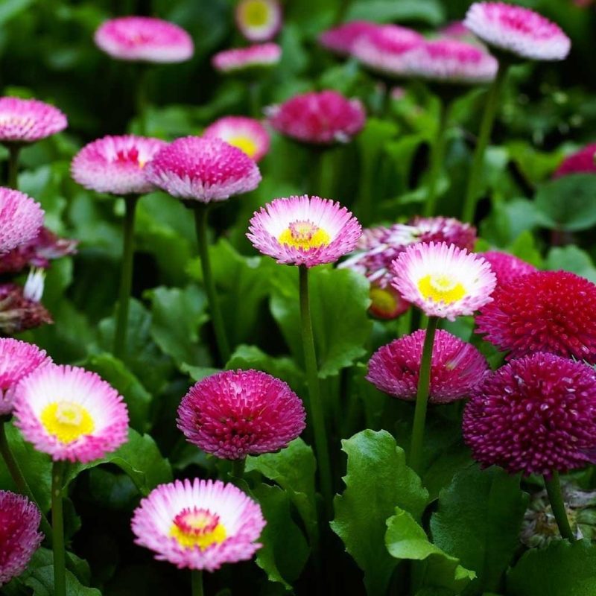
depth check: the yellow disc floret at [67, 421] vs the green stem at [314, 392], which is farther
The green stem.
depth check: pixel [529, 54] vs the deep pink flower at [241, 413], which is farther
Pixel [529, 54].
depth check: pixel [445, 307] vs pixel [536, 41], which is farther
Pixel [536, 41].
